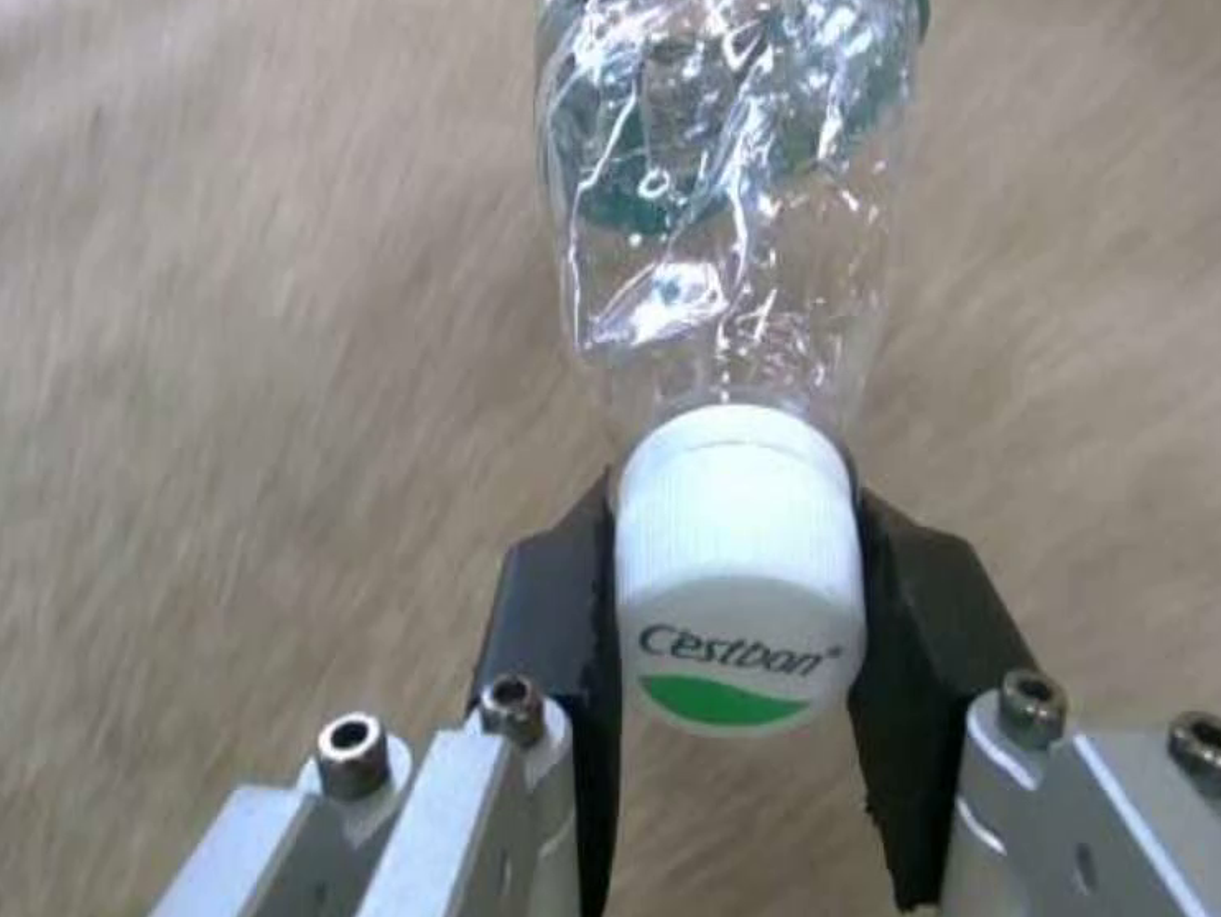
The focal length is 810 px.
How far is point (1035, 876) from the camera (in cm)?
7.9
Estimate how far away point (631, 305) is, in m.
0.12
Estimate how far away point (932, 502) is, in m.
0.22
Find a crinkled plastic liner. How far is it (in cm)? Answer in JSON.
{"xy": [719, 89], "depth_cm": 12.1}
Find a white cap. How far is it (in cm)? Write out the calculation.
Location: (736, 558)
Endpoints: (617, 575), (859, 565)
Span in pixels = sqrt((859 - 617)^2 + (575 - 565)^2) = 242 px
Real span ≈ 3.2 cm
Distance = focal length * real span / span in pixels = 810 * 3.2 / 242 = 10.7 cm
